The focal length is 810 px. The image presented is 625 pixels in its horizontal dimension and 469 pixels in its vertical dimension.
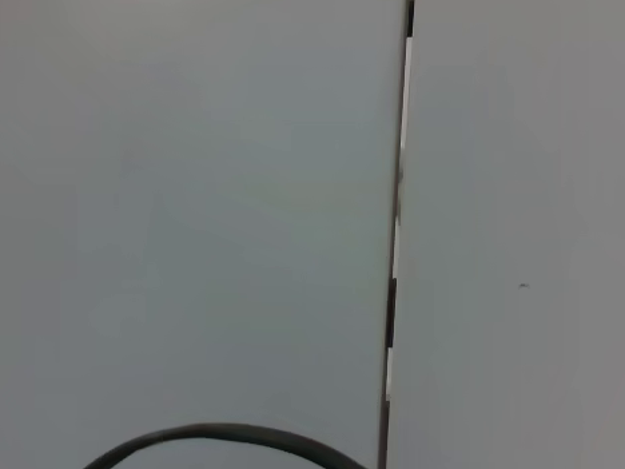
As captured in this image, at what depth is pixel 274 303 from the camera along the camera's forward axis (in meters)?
0.494

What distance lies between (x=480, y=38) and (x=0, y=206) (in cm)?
32.4

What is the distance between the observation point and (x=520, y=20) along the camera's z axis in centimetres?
47.2

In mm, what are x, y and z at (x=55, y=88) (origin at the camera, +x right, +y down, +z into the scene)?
(-169, -96, 535)

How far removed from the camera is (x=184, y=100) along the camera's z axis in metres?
0.517

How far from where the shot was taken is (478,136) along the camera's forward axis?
0.472 m

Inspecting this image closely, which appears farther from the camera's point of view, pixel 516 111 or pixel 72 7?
pixel 72 7

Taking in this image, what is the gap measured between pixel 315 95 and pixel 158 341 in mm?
183

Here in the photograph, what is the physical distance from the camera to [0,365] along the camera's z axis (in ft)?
1.740

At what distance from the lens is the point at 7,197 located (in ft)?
1.761

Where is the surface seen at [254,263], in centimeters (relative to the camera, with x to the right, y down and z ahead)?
(-3.6, 1.8, 49.9)

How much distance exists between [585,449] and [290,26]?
0.302m

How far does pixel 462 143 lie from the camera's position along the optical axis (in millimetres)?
474

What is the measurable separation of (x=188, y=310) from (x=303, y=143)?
127mm

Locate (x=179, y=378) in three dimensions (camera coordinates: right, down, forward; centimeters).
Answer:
(-8.3, 9.1, 50.4)

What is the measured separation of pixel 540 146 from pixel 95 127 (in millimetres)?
278

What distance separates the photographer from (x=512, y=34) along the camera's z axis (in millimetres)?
472

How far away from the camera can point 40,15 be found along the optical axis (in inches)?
21.31

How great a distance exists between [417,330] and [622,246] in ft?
0.400

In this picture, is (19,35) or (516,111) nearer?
(516,111)
